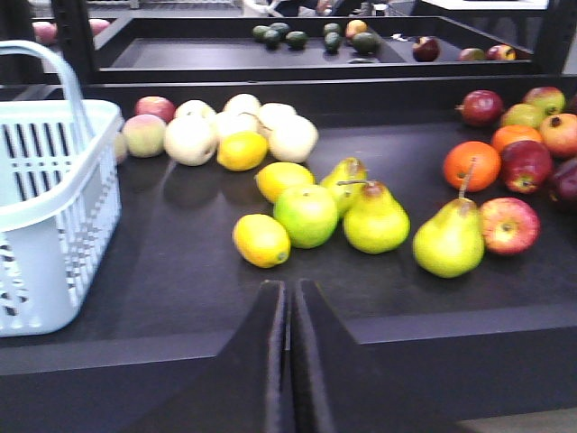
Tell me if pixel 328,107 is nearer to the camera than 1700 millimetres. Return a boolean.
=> true
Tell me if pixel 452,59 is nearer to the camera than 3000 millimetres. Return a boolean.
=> true
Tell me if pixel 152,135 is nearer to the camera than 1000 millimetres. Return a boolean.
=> true
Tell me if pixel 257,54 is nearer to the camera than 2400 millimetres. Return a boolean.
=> true
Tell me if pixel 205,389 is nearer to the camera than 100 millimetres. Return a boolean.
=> true
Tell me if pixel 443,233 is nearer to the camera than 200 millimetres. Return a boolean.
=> false
